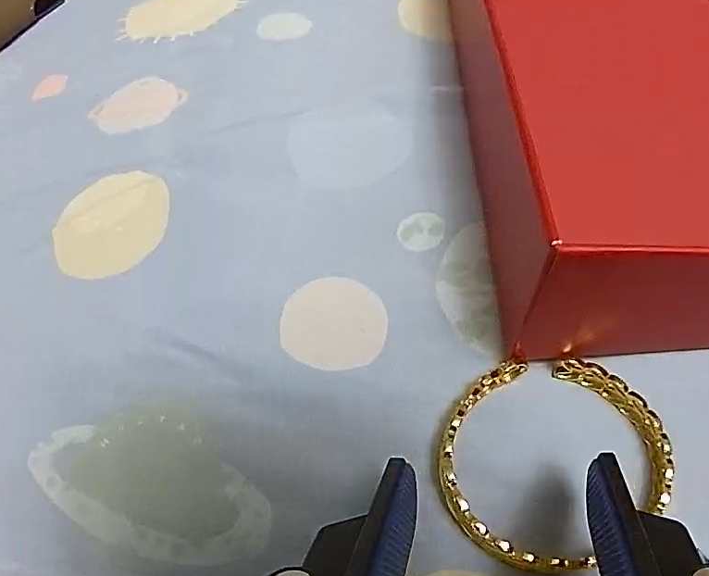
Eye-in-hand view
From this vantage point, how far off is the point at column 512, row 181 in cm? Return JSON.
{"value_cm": 13}

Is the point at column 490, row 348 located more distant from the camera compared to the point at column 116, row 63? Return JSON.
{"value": false}

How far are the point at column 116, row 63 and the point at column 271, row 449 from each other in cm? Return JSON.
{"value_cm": 20}

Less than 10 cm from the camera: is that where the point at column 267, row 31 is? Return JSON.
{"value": false}

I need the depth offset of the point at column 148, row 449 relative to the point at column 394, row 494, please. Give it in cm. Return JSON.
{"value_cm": 4}

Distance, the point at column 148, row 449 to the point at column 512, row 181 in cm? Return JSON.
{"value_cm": 11}

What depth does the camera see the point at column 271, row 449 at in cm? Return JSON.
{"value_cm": 14}

